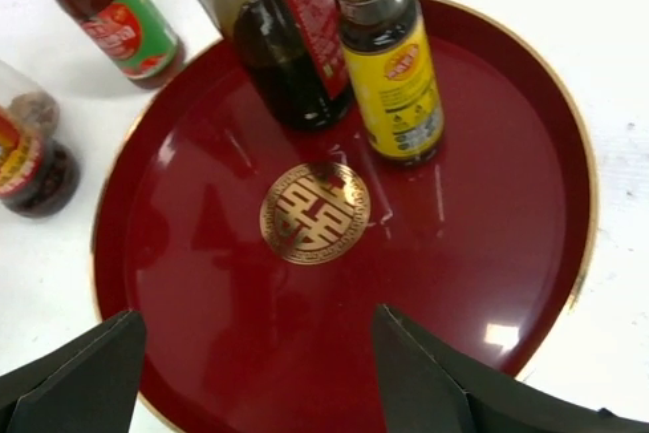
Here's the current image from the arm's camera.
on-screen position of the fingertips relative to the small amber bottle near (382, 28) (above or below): below
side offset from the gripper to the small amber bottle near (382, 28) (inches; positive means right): 2.0
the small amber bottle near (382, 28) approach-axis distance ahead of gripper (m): 0.131
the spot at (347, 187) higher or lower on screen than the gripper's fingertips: higher
